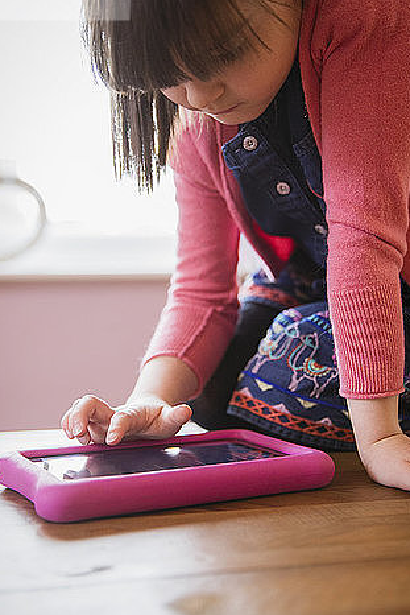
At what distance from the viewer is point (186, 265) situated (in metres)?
1.11

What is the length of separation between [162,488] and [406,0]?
490mm

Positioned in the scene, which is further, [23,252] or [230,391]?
[23,252]

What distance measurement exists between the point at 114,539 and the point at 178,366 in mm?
413

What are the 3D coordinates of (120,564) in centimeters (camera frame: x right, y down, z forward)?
(-5, 17, 56)

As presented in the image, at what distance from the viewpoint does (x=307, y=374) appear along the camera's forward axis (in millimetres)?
997

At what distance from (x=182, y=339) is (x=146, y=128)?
27cm

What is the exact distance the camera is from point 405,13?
80 centimetres

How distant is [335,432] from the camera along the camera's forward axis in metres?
0.98

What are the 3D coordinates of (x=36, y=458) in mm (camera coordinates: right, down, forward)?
(-149, 133, 765)

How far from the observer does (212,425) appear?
3.59 ft

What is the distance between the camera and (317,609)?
483 millimetres

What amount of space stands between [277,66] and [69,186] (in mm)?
1029

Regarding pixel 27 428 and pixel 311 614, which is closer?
pixel 311 614

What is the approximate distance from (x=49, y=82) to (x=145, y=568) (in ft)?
4.58

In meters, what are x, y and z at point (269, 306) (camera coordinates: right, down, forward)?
(0.09, 0.00, 1.16)

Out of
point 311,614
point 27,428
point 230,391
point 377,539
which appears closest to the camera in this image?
point 311,614

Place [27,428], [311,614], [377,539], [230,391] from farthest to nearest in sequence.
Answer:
1. [27,428]
2. [230,391]
3. [377,539]
4. [311,614]

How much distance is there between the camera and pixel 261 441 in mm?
809

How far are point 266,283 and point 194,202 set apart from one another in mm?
166

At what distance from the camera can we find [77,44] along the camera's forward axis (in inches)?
70.4

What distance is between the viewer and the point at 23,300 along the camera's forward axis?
168cm
